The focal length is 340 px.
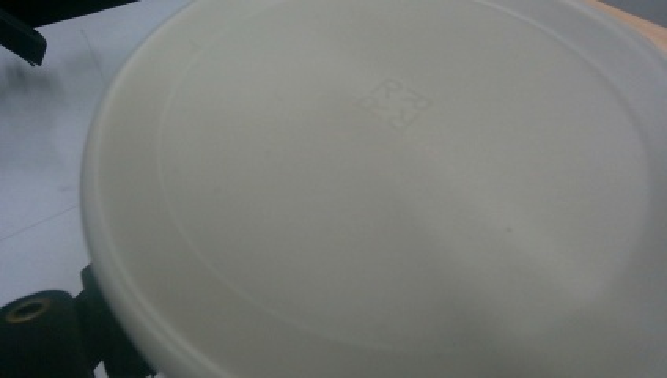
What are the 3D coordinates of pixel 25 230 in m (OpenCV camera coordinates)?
(-0.188, 0.026, 0.208)

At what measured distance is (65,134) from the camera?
10.13 inches

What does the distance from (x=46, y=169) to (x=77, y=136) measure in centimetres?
3.3

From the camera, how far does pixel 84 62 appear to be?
31.1 centimetres

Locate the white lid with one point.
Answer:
(378,196)

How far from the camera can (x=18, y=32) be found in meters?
0.25

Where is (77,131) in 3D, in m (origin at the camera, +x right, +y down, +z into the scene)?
(-0.195, -0.044, 0.259)

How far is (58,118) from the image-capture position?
268 mm

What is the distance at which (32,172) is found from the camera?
23.6 cm

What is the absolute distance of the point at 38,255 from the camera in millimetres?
198

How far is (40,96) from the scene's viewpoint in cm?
28.5

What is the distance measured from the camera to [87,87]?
29.1cm

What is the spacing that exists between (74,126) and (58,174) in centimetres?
4.8
